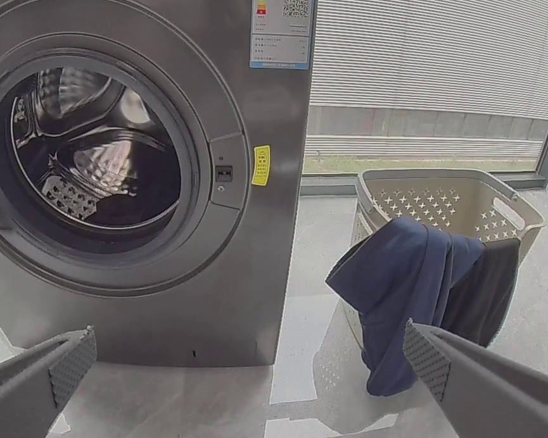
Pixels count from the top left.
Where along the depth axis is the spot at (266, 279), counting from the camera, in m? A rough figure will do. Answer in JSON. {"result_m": 0.52}
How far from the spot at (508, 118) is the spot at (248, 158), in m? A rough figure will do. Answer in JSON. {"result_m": 1.54}
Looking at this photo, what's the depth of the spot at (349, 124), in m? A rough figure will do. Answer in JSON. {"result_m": 1.24}
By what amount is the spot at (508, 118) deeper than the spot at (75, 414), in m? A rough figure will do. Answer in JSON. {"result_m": 0.81}
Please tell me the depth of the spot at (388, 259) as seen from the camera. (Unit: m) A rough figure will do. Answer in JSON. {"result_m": 0.52}
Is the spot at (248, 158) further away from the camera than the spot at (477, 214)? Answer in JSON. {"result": false}
